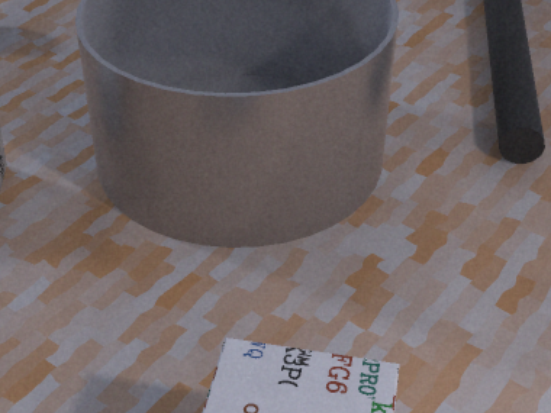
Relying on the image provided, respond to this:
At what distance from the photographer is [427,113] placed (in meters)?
0.66

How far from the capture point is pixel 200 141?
1.689 feet

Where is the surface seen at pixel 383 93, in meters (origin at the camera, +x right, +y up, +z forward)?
(0.055, 0.058, 0.555)

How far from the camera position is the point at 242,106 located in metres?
0.50

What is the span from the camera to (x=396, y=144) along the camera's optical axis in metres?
0.63

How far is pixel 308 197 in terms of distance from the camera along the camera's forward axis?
1.797ft

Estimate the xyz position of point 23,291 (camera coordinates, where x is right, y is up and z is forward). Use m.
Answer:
(-0.125, -0.043, 0.530)

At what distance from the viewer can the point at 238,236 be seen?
55.3 cm

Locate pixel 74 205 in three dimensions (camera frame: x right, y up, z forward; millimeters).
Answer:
(-110, 1, 584)

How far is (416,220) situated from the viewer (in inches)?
22.68

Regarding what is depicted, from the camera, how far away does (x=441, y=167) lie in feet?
2.01

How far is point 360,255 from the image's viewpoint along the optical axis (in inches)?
21.82
